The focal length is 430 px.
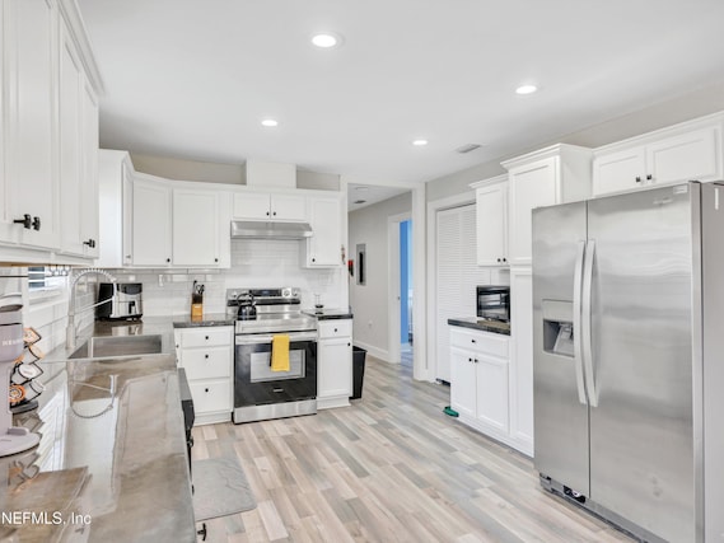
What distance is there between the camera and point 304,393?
4.10m

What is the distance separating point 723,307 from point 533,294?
974 mm

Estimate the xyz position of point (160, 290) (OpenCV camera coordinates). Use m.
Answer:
(-2.01, 0.19, 4.28)

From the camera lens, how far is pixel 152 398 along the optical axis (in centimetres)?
149

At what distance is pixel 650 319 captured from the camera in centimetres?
214

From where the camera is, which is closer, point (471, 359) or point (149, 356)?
point (149, 356)

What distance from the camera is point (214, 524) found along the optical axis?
2347 millimetres

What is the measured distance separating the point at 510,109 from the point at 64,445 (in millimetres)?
3157

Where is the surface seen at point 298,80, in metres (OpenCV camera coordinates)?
(-0.39, -1.16, 2.63)

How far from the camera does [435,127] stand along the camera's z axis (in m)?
3.49

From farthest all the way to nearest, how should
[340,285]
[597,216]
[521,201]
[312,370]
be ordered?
[340,285] > [312,370] > [521,201] > [597,216]

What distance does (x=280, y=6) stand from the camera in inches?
75.1

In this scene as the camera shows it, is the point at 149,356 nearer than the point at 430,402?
Yes

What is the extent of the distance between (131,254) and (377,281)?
3.96m

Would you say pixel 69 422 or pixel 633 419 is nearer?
pixel 69 422

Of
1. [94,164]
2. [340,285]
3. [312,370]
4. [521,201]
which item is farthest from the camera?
[340,285]

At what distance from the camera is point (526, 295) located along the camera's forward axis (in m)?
3.23

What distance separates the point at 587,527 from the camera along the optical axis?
234 centimetres

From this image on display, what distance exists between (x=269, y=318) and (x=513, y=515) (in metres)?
2.84

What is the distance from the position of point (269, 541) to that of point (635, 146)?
3185 millimetres

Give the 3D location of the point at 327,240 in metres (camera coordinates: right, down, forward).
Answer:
(-0.37, -0.33, 4.67)

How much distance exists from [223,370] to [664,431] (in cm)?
326

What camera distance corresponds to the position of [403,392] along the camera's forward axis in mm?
4923
